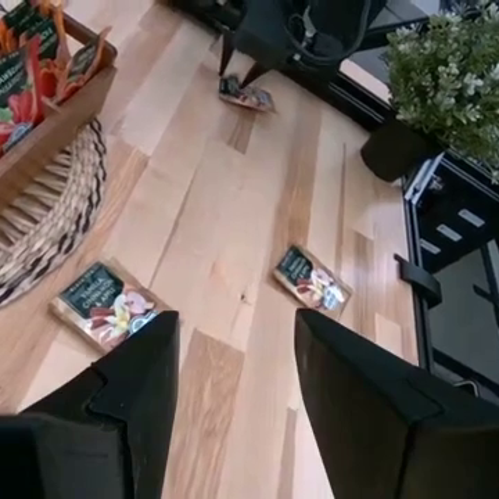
To sit in the horizontal centre of the image, should the red tea sachet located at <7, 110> move right or left?
Right.
where is the dark-green label located at <93, 291> relative to the red tea sachet located at <7, 110> in camera left/right, up/down, forward/back terms?
Right 5 centimeters, down 12 centimeters, forward 4 centimeters.
